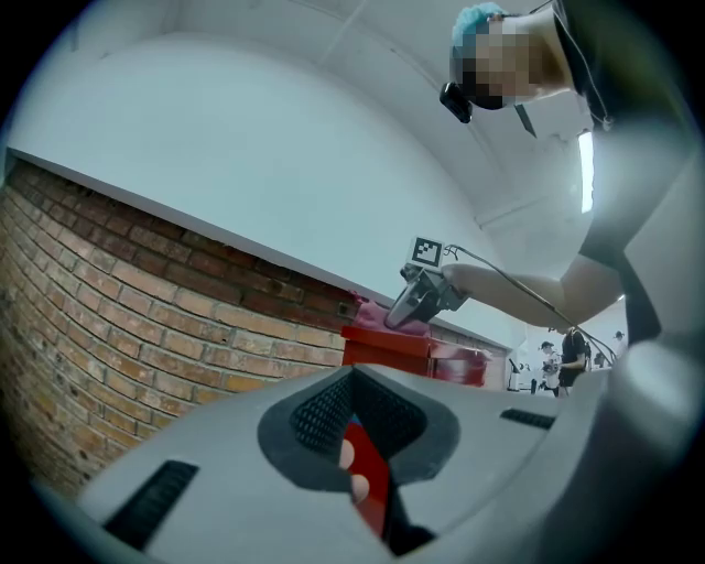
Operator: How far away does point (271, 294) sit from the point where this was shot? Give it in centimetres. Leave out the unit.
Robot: 46.6
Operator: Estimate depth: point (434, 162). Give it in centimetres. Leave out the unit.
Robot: 137.4
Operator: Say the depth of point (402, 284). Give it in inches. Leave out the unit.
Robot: 23.8
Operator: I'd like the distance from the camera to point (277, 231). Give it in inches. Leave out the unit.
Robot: 14.8
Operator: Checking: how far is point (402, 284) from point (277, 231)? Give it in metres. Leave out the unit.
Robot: 0.454
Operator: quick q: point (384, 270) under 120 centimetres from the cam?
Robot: Yes
